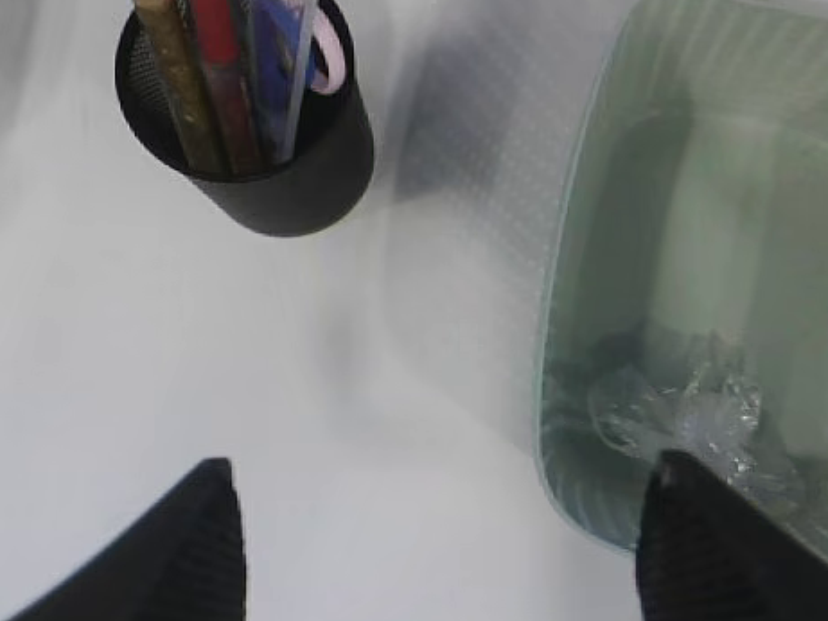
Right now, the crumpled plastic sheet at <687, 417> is 25.1 centimetres from the gripper tips.
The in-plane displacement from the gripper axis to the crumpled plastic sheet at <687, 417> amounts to 10.2 centimetres to the right and 11.6 centimetres down.
